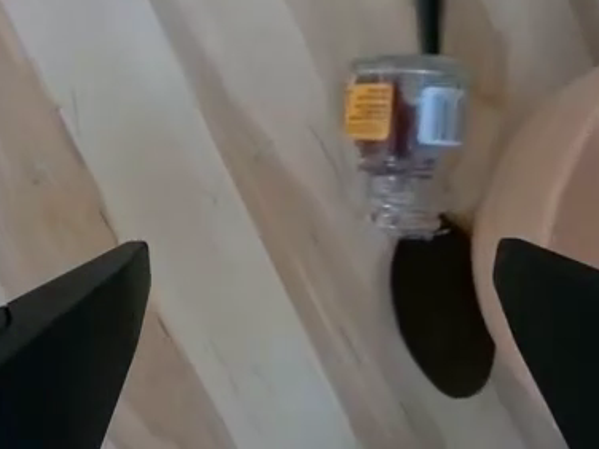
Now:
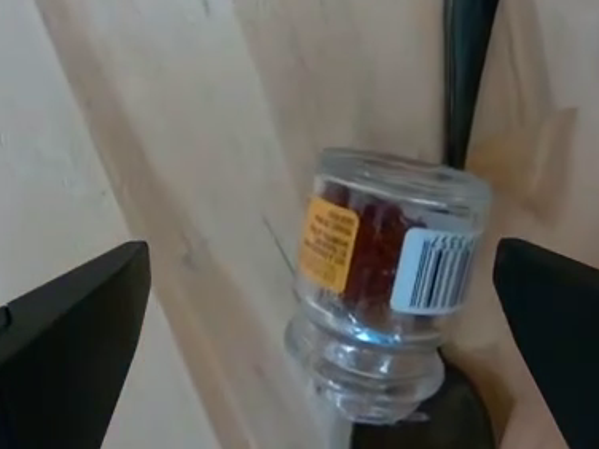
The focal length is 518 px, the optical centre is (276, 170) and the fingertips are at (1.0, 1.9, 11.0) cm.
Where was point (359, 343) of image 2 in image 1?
[399, 172]
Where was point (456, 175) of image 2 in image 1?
[438, 58]
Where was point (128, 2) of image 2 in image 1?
out of view
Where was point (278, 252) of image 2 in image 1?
[321, 145]
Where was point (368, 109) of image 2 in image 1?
[367, 32]
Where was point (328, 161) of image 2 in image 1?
[357, 63]
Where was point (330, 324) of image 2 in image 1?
[378, 164]
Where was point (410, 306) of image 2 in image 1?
[432, 139]
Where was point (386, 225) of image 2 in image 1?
[408, 89]
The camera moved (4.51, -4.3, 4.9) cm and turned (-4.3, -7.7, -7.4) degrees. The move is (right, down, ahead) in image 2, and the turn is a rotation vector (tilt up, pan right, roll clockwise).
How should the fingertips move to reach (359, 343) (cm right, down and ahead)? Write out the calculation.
Match in image 1: (399, 172)
Lens distortion: small
With the camera's turn undone = (399, 172) rotated by (4.3, 7.7, 7.4) degrees = (477, 154)
Parallax in y = 154 - 343 = -189 px
Pixels from centre = 154 - 170 = -16 px
Depth = (focal length × move down - pixels from centre × move ahead) / parallax = (518 × (-4.3) - (-16) × 4.9) / (-189) = (-2227.4 - (-78.4)) / (-189) = -2149 / (-189) = 11.4 cm
Right of the camera = (x - centre x) × depth / focal length = (359 - 276) × 11.4 / 518 = 1.8 cm
Down from the camera = (y - centre y) × depth / focal length = (343 - 170) × 11.4 / 518 = 3.8 cm
Offset = (right, down, depth) - fingertips = (1.8, 3.8, 11.4) - (1.0, 1.9, 11.0) = (0.8, 1.9, 0.4) cm
Between the fingers? no
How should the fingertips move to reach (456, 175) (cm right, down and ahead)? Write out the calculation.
Match in image 1: (438, 58)
Lens distortion: small
With the camera's turn undone = (438, 58) rotated by (4.3, 7.7, 7.4) degrees = (539, 37)
Parallax in y = 37 - 175 = -138 px
Pixels from centre = 37 - 170 = -133 px
Depth = (focal length × move down - pixels from centre × move ahead) / parallax = (518 × (-4.3) - (-133) × 4.9) / (-138) = (-2227.4 - (-651.7)) / (-138) = -1575.7 / (-138) = 11.4 cm
Right of the camera = (x - centre x) × depth / focal length = (456 - 276) × 11.4 / 518 = 4.0 cm
Down from the camera = (y - centre y) × depth / focal length = (175 - 170) × 11.4 / 518 = 0.1 cm
Offset = (right, down, depth) - fingertips = (4.0, 0.1, 11.4) - (1.0, 1.9, 11.0) = (3.0, -1.8, 0.4) cm
Between the fingers? maybe
